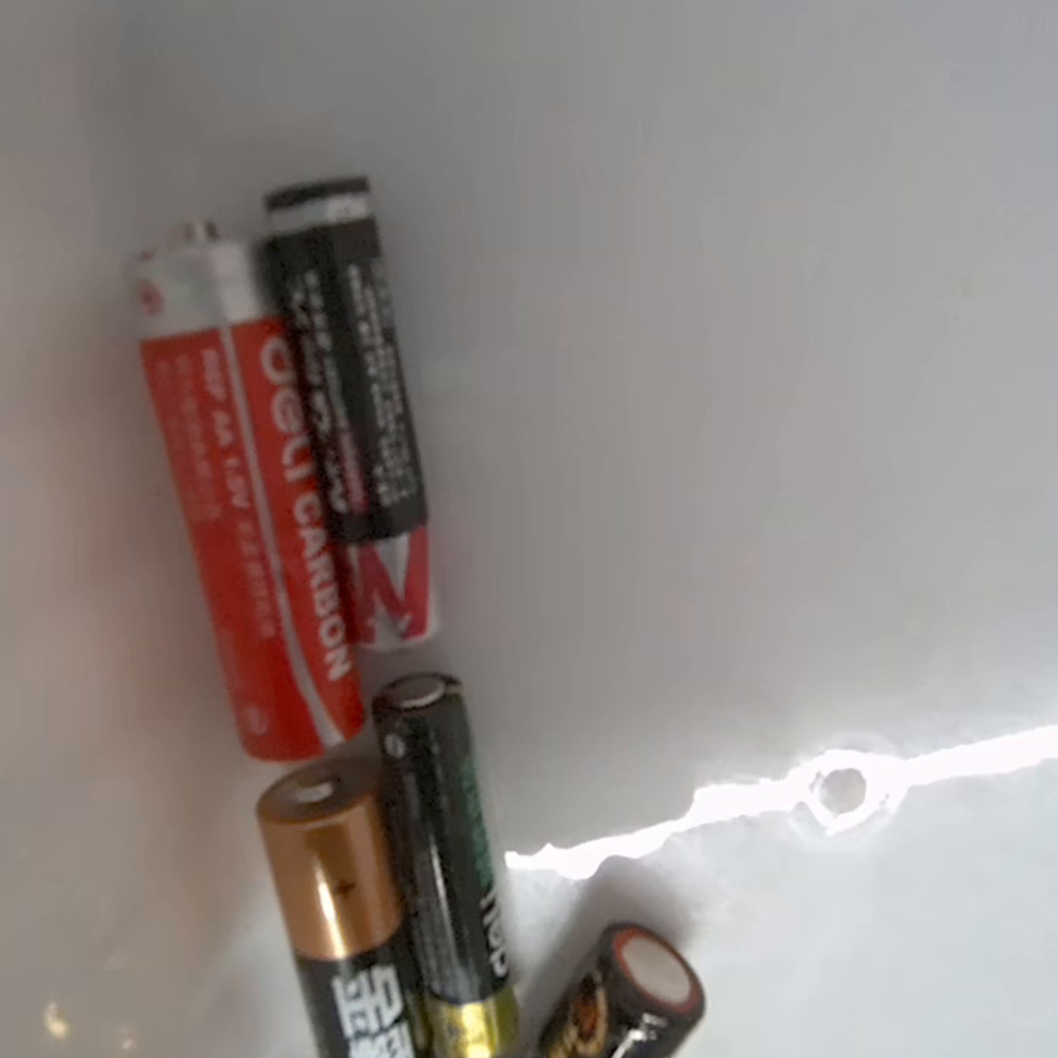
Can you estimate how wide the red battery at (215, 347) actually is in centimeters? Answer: 1.4 centimeters
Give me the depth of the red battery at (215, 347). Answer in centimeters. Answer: 9.4 centimeters
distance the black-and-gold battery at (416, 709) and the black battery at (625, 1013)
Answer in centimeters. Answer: 4.3 centimeters
